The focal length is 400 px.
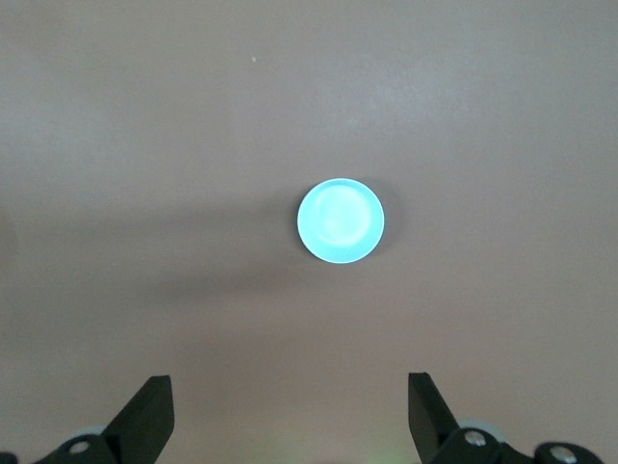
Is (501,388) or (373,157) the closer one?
(373,157)

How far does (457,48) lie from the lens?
0.542 metres

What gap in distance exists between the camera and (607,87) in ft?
1.778

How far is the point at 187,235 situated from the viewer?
0.620 metres

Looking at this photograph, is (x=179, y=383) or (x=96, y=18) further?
(x=179, y=383)

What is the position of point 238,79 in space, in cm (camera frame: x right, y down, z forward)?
(-9.9, -21.5, 56.7)

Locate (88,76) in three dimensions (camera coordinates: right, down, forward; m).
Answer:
(-0.315, -0.223, 0.576)

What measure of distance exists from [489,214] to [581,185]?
0.451 feet

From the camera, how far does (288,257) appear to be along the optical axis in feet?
2.033

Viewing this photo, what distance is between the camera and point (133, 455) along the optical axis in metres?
0.119

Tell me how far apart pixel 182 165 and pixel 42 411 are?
51.1cm

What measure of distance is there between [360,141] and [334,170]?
0.056 metres

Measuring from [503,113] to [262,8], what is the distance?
0.365 meters

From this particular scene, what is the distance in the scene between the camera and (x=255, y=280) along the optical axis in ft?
2.068

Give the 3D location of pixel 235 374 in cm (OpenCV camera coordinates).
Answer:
(-12.2, 23.8, 66.8)

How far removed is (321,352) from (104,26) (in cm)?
57.9

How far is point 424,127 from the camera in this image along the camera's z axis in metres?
0.568

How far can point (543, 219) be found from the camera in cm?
58.6

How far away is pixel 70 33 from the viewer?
0.565m

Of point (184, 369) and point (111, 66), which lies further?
point (184, 369)

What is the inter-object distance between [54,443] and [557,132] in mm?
975
